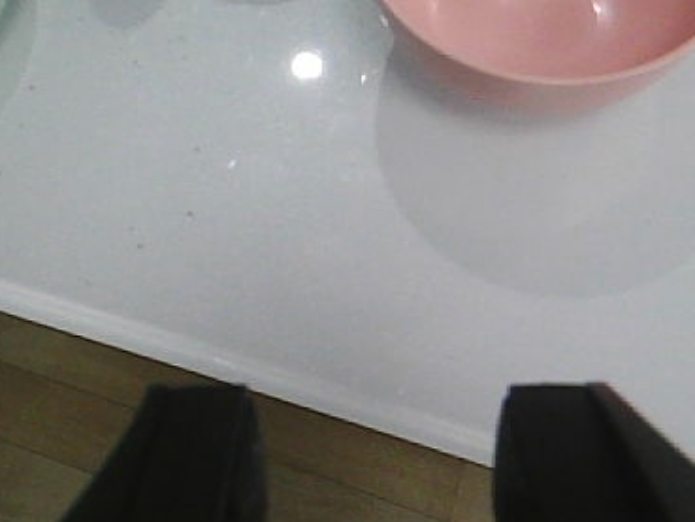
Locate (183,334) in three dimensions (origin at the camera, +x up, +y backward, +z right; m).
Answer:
(-0.025, -0.324, -0.057)

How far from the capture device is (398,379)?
317mm

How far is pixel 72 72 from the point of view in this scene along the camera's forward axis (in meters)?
0.366

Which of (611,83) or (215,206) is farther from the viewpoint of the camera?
(215,206)

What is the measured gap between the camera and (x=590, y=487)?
0.091m

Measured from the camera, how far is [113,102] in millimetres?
360

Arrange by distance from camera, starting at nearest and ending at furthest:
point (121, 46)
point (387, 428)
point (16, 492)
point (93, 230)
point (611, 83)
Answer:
point (611, 83) < point (387, 428) < point (93, 230) < point (121, 46) < point (16, 492)

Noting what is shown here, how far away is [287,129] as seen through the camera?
35.5 cm

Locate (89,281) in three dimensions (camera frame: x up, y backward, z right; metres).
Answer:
(-0.007, -0.331, -0.091)

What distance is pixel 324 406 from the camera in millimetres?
316

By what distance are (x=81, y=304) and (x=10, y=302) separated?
0.025m

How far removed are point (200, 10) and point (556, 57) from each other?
5.72 inches

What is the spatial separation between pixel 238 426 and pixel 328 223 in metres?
0.241

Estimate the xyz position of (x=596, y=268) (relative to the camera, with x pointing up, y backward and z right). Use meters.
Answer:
(-0.003, -0.329, 0.088)

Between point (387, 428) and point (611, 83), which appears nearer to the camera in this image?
point (611, 83)

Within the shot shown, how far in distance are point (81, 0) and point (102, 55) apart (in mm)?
29

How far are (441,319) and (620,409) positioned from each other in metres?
0.223

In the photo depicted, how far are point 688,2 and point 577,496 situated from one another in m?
0.289

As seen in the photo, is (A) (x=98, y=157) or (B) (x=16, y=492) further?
(B) (x=16, y=492)

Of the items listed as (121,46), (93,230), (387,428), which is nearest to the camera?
(387,428)

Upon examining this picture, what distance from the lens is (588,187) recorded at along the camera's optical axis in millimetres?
340

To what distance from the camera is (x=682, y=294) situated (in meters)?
0.325

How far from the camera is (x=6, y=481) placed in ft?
3.618
